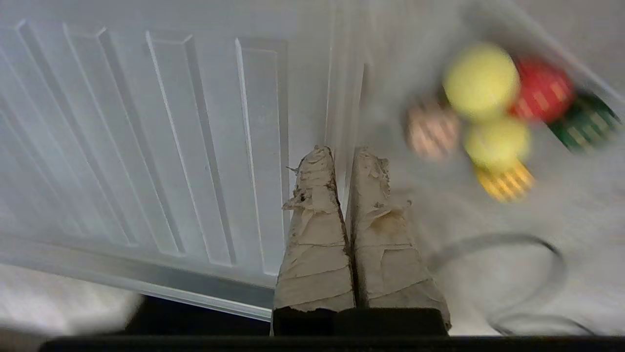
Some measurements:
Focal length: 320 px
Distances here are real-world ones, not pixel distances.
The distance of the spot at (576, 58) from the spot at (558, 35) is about 36 millimeters.
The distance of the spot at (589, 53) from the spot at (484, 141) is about 141 millimeters.
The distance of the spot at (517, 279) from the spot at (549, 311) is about 70 millimeters.
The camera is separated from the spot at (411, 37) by 229 millimeters.
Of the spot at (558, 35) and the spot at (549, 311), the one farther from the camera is the spot at (549, 311).
